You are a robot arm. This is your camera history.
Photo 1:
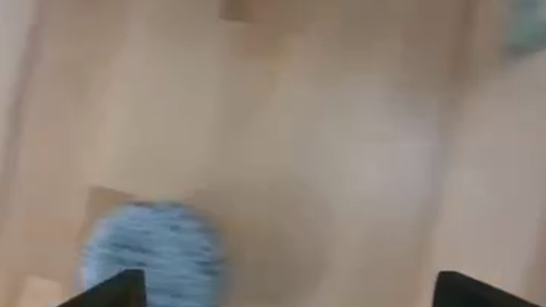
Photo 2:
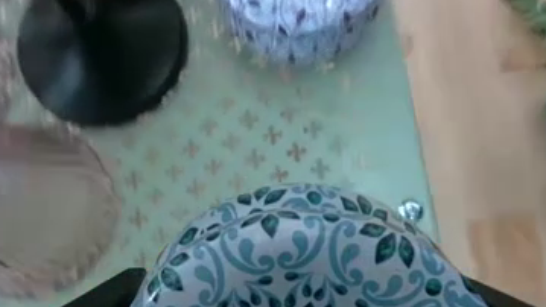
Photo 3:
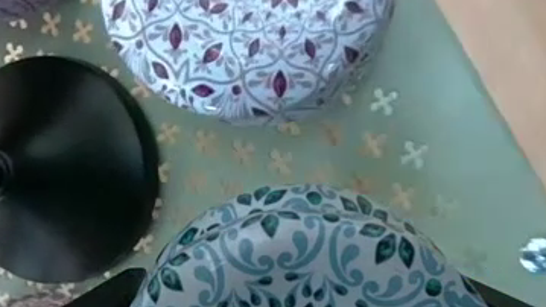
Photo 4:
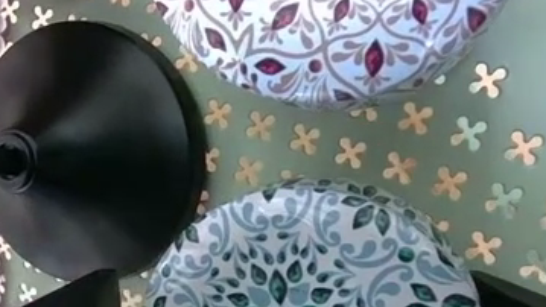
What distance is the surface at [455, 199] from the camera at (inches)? 4.3
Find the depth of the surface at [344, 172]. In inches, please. 4.5
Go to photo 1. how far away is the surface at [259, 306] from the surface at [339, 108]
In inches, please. 4.2
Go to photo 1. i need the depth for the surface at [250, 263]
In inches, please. 9.6
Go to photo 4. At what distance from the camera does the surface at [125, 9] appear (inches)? 5.0
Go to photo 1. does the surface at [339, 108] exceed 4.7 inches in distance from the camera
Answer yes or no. yes
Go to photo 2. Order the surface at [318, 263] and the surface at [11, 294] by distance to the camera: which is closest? surface at [318, 263]
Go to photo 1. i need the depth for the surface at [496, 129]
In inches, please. 9.7
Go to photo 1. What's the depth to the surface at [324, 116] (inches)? 9.9
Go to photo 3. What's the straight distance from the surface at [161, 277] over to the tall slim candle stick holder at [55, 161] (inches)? 3.0
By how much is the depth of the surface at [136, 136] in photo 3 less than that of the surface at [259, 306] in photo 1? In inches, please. 4.1
